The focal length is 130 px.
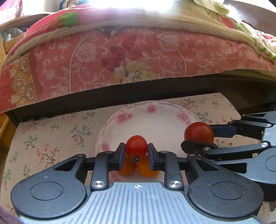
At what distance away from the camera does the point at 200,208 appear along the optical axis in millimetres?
39

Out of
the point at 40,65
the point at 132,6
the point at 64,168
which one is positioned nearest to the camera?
the point at 64,168

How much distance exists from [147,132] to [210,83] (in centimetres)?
21.8

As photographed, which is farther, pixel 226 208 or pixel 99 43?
pixel 99 43

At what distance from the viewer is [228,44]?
0.23 meters

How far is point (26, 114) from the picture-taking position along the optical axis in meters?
0.24

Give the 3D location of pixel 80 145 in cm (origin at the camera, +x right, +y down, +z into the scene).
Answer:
(-10.6, 5.4, 21.7)

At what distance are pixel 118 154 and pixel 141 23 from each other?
0.754 feet

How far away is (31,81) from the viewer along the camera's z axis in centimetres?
20.7

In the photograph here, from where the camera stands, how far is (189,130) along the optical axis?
161 millimetres

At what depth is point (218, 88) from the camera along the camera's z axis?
1.016ft

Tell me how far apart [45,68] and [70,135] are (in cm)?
15.3

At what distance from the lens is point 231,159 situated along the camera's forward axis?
0.09m

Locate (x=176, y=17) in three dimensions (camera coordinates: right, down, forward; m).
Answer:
(0.079, -0.202, 0.197)

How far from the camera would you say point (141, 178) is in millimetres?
172

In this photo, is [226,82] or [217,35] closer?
[217,35]

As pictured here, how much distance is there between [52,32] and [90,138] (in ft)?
0.73
